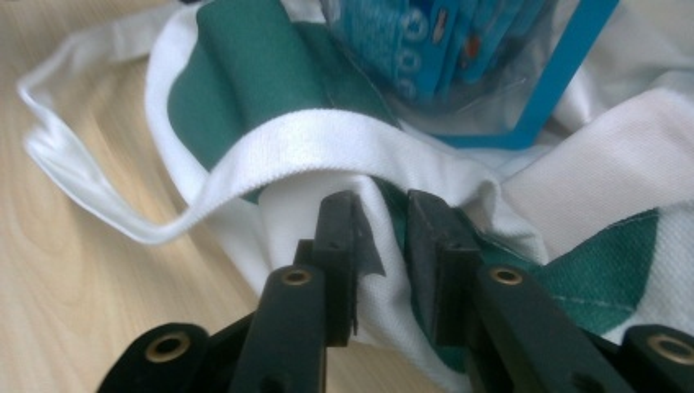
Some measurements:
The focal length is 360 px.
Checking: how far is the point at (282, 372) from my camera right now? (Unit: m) ~0.048 m
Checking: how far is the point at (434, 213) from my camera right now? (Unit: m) ~0.087 m
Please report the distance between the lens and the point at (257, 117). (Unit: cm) ~13.4 cm
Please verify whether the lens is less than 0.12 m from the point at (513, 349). Yep
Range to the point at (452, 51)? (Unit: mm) ~146 mm
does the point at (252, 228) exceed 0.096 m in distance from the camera Yep
